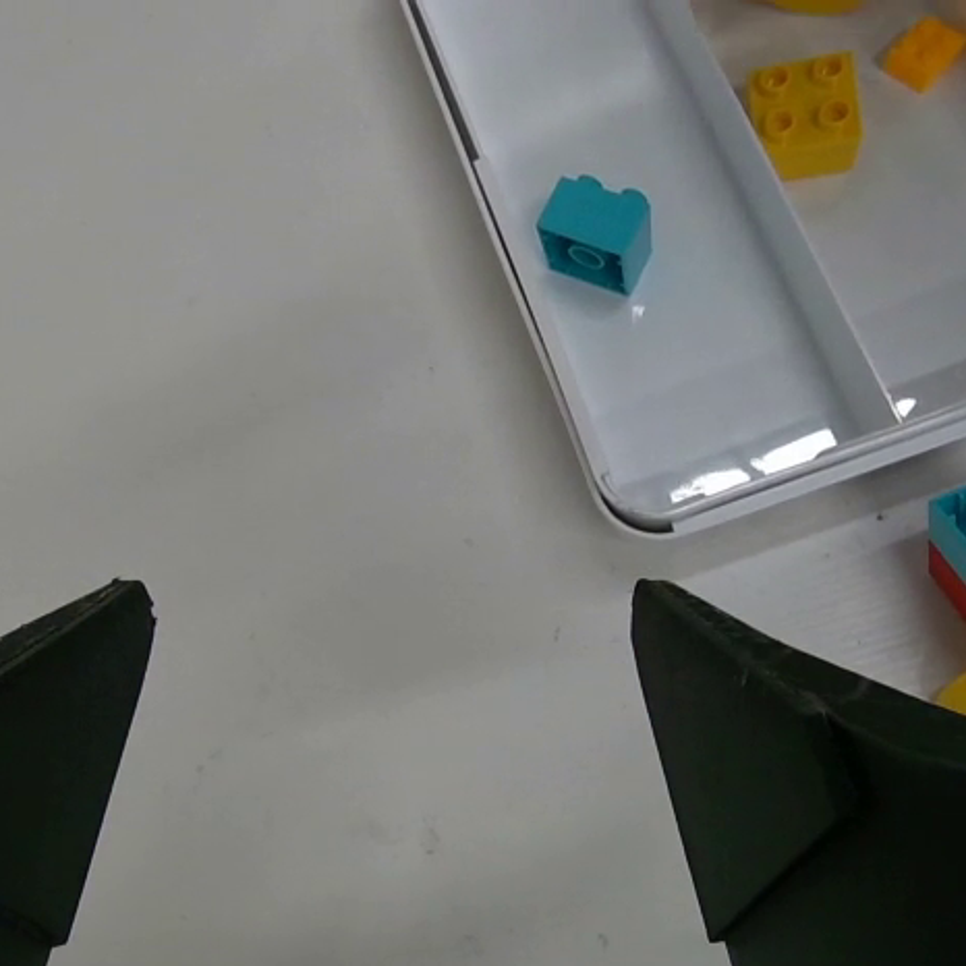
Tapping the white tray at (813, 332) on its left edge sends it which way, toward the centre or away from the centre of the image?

away from the centre

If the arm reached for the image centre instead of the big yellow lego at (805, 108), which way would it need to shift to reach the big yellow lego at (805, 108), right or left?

right

